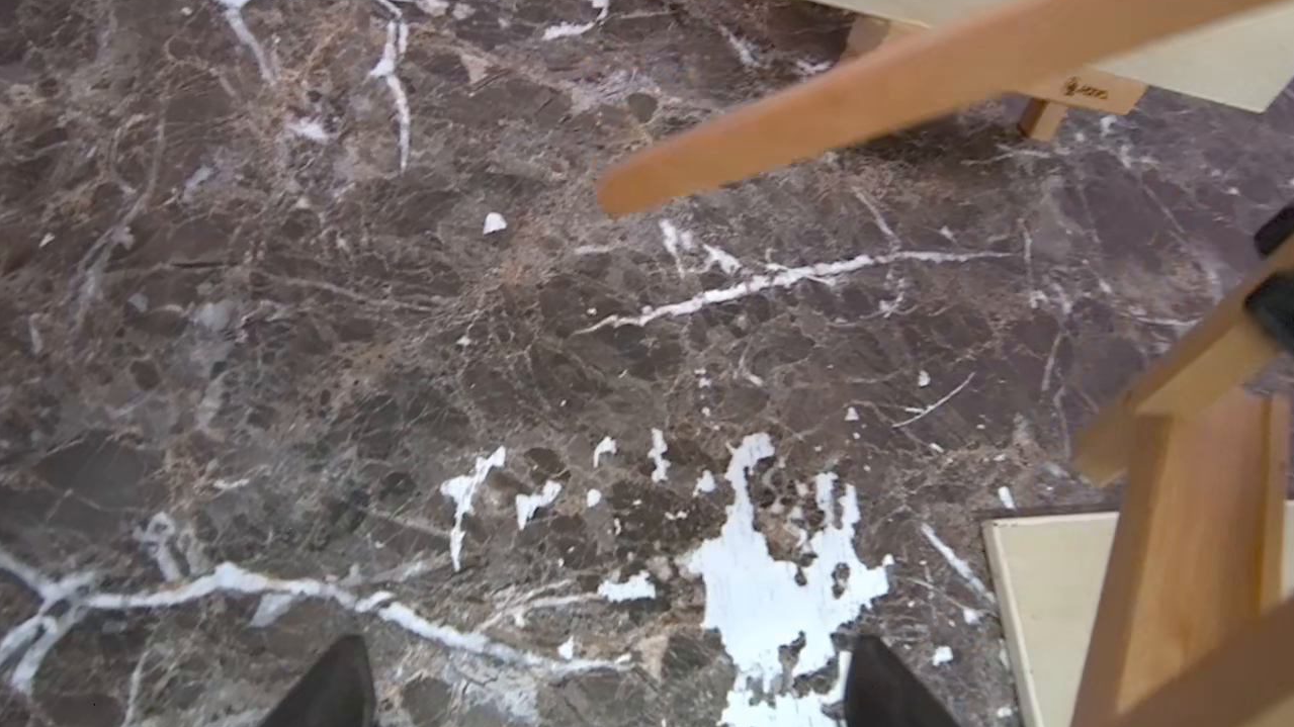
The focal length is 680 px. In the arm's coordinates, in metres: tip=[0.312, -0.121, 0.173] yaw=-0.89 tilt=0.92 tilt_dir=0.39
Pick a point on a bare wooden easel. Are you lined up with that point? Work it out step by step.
Bare wooden easel: pixel (1239, 700)
Where the gripper would land if it went straight down: (440, 618)
Error right in the picture ≈ 0.110 m
Error up in the picture ≈ -0.008 m
Picture right, in the arm's axes = (cos(yaw), sin(yaw)) = (cos(-0.89), sin(-0.89)) = (0.629, -0.777)
Picture up, in the arm's axes = (-sin(yaw), cos(yaw)) = (0.777, 0.629)
Move = error right * picture right + error up * picture up = 0.110 * (0.629, -0.777) + (-0.008) * (0.777, 0.629) = (0.063, -0.091) m
Target = tip + move = (0.312, -0.121) + (0.063, -0.091) = (0.375, -0.212) m
Length of the move = sqrt(0.063^2 + (-0.091)^2) = 0.111 m
Lined up (within 0.02 m)? 0.111 >= 0.02, so no
